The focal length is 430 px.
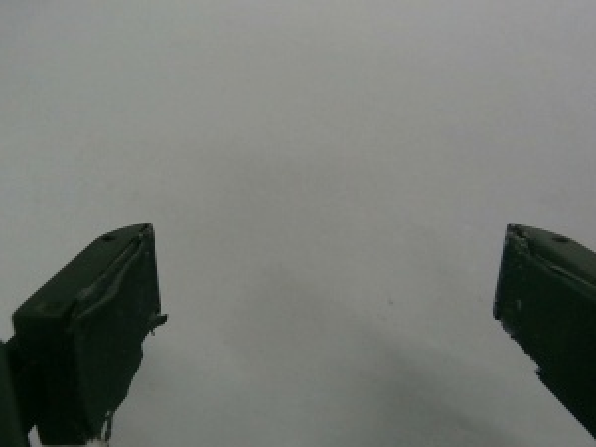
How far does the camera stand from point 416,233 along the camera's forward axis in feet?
0.503

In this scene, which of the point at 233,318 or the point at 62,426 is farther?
the point at 233,318

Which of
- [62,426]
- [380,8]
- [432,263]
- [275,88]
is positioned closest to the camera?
[62,426]

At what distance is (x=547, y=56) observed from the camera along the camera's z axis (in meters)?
0.221

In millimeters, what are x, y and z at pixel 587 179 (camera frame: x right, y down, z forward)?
(115, -17, 173)

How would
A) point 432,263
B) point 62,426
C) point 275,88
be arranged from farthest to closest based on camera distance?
point 275,88, point 432,263, point 62,426

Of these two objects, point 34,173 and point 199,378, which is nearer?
point 199,378

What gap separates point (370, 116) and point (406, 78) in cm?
3.4

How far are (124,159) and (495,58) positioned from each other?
0.184 m

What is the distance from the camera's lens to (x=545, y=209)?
0.163m

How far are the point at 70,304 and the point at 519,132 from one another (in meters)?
0.186

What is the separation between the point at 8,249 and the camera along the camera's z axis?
0.458 ft

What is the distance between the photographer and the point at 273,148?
0.172m

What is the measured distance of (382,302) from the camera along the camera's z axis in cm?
13.7

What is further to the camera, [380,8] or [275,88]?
[380,8]

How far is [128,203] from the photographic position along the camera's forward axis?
0.502 ft

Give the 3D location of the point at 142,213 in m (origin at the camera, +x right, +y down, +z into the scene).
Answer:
(-0.055, -0.004, 0.151)

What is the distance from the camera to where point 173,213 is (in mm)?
152

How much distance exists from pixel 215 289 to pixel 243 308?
1.1cm

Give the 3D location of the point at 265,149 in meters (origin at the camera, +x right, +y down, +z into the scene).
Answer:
(-0.013, -0.029, 0.172)

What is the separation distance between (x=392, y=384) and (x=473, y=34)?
0.191 metres

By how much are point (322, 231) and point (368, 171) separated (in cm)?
3.4

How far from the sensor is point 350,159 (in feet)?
0.563
